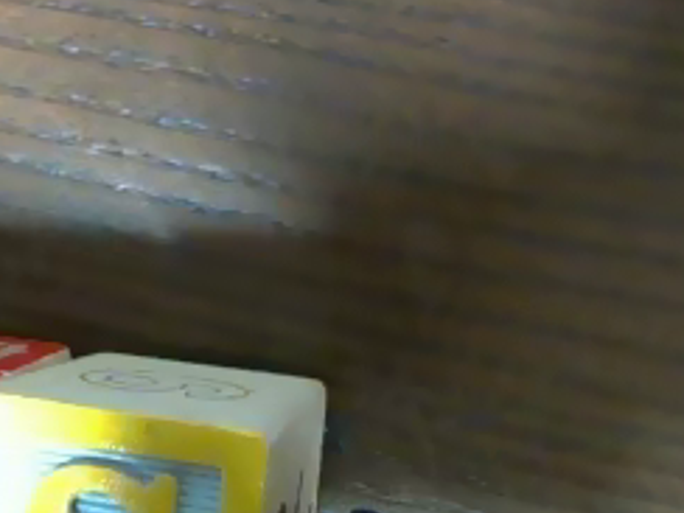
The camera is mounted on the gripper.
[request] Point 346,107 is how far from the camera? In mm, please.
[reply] 108 mm, roughly.
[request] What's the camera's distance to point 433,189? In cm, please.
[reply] 10.9 cm or so.
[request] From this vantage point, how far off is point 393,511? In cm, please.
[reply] Around 11.3 cm.
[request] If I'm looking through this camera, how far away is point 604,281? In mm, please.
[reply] Looks like 109 mm.
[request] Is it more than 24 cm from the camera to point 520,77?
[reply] No.
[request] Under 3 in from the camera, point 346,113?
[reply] No.
